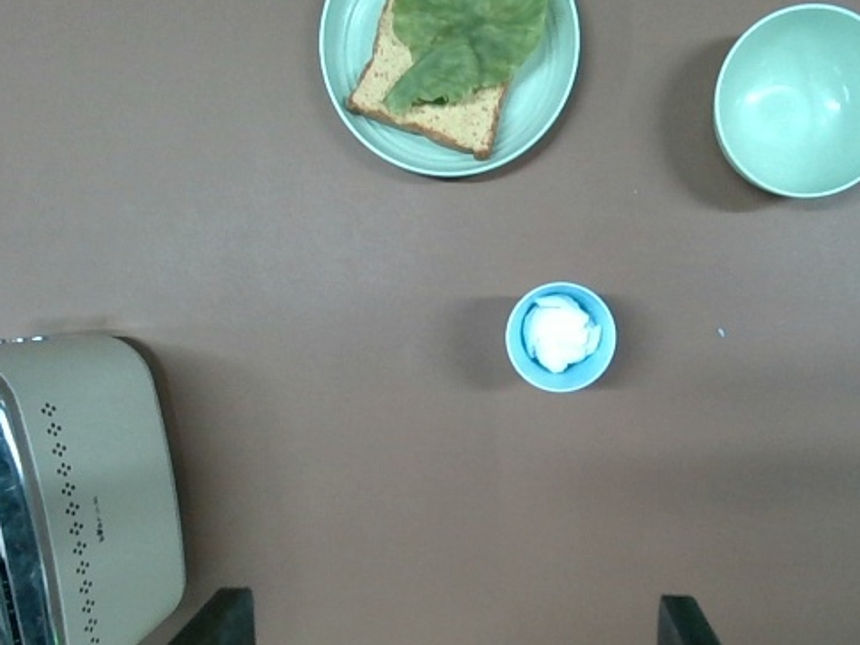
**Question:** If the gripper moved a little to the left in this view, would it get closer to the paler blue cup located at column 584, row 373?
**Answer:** No

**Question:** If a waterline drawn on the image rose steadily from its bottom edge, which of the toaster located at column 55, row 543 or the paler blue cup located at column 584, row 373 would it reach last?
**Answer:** The paler blue cup

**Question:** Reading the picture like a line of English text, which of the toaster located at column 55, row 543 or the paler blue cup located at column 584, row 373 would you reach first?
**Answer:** The toaster

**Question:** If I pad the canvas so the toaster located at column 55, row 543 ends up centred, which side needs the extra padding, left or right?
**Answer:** Left

